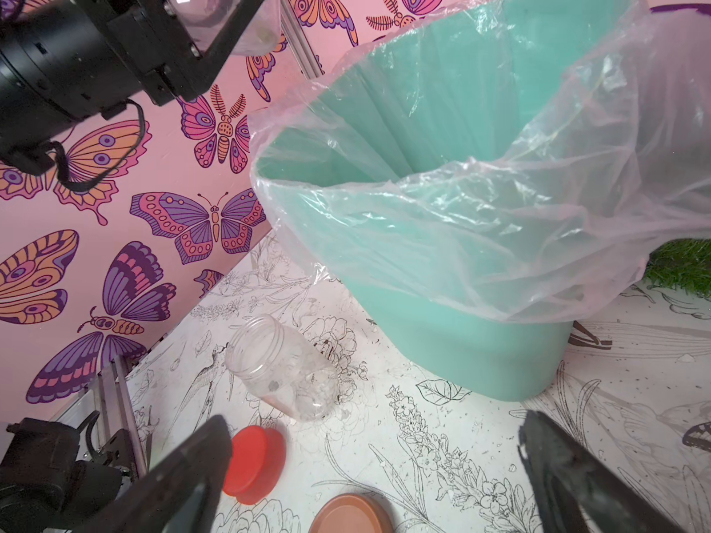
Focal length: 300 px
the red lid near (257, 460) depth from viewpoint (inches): 13.4
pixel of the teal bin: (463, 360)
